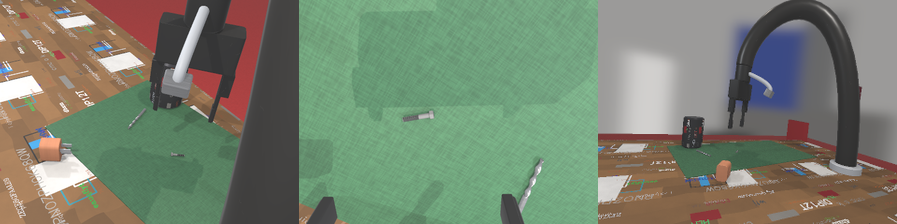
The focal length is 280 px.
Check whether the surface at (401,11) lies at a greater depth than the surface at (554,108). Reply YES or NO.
NO
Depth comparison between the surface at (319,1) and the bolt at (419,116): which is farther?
The bolt at (419,116) is the more distant one.
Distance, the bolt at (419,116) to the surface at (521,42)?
I'd say 9.5 cm.
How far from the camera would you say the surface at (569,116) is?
It's roughly 23.0 cm from the lens.
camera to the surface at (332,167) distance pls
Its depth is about 24.5 cm.
